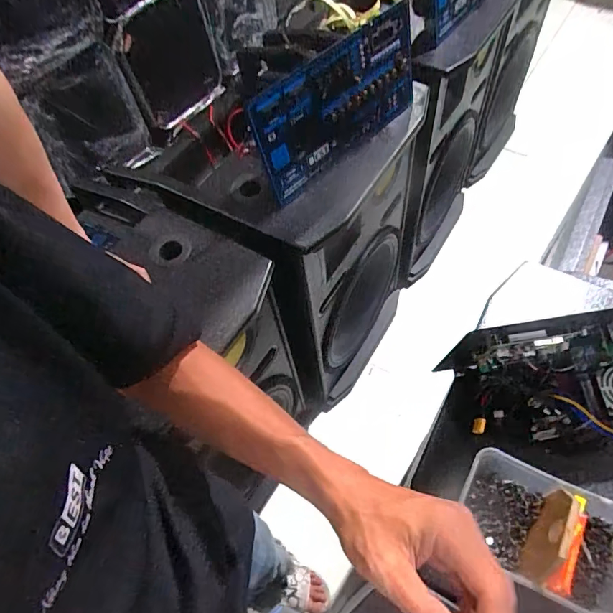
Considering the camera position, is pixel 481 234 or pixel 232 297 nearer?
pixel 232 297

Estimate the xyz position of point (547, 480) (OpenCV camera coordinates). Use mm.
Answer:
(258, 187, 456)

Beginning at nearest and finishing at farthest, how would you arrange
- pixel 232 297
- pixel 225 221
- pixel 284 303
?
pixel 232 297 → pixel 225 221 → pixel 284 303

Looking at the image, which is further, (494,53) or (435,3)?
(494,53)

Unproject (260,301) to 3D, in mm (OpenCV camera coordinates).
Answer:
(-69, -7, 713)

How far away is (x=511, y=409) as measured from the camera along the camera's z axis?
550 mm

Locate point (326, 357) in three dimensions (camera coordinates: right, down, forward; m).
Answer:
(0.055, 0.134, 1.163)

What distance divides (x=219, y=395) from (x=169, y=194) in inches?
23.57

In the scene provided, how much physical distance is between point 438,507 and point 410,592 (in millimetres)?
50

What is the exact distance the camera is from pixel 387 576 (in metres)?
0.25

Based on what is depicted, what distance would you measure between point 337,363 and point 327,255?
18.24 inches

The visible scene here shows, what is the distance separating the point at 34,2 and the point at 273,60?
535mm

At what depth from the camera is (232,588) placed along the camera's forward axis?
0.40 metres

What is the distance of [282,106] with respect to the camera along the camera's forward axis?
705 millimetres

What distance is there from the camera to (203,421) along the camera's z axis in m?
0.38

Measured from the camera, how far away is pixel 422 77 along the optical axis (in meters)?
0.99

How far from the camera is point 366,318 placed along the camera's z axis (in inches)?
51.86

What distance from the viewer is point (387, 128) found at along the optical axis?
2.907ft

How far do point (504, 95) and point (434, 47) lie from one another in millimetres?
832

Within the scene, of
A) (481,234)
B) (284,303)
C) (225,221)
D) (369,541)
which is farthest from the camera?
(481,234)

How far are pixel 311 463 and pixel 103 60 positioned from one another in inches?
52.70

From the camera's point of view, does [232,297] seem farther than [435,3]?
No

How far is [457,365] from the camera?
1.925ft
